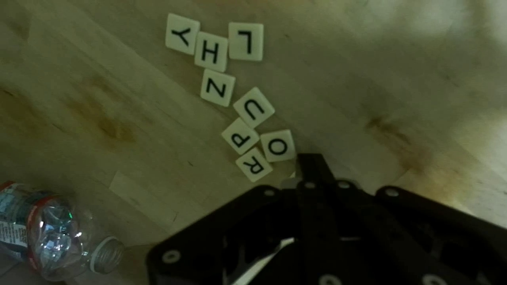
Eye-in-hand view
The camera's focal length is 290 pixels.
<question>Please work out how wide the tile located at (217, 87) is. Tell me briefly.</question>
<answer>Roughly 19 mm.</answer>
